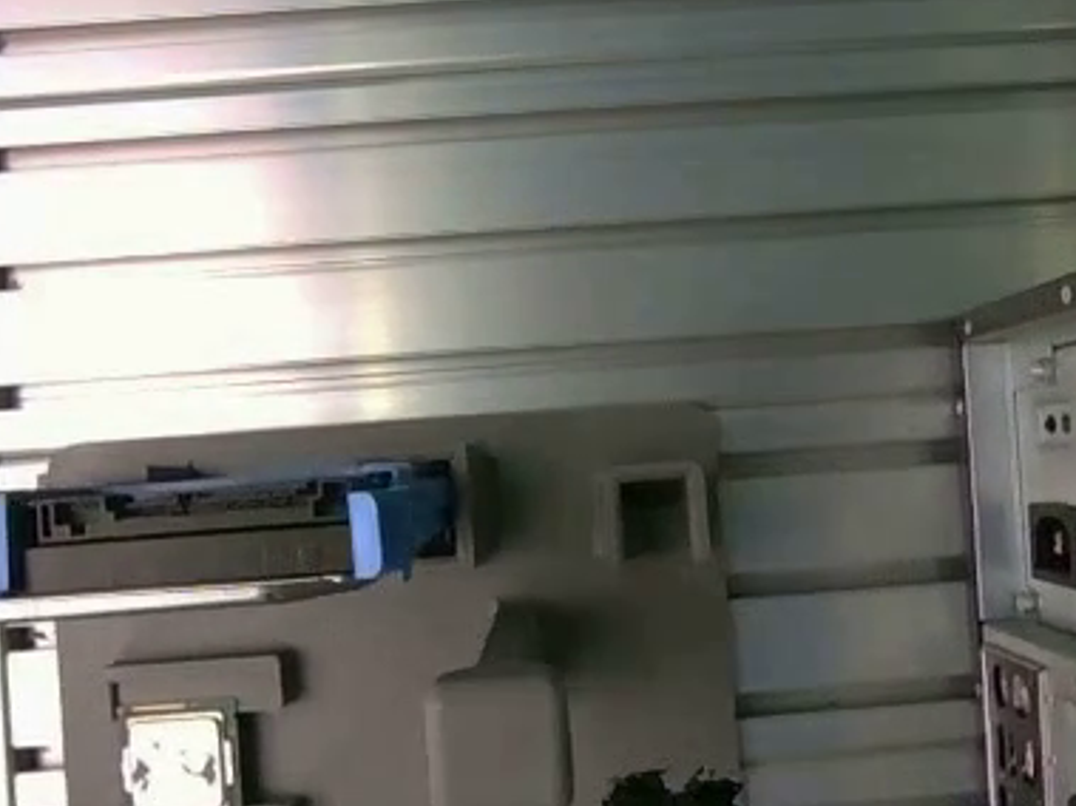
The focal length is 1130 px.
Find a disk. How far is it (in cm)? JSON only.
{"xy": [137, 543], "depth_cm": 21.5}
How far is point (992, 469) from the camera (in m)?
0.36
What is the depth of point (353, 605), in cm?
36.1
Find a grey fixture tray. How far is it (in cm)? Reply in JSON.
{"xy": [535, 586], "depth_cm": 36.4}
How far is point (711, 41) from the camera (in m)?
0.38
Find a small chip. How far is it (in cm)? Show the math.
Location: (180, 762)
Endpoints: (122, 767), (233, 763)
Size in pixels = √((233 - 122)² + (767 - 763)²) = 111 px
Real size ≈ 3.4 cm
Distance from the camera = focal length · real size / size in pixels = 1130 · 3.4 / 111 = 34.6 cm
